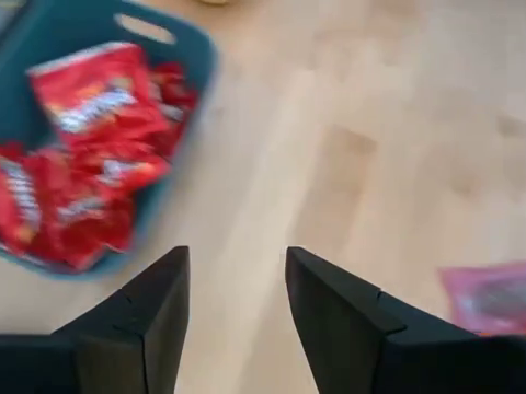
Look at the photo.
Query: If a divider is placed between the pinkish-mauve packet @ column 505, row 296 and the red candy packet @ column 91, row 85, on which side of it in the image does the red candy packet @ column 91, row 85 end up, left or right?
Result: left
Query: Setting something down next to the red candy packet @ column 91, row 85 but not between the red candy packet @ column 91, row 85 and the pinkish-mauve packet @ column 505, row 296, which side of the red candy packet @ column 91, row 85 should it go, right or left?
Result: left
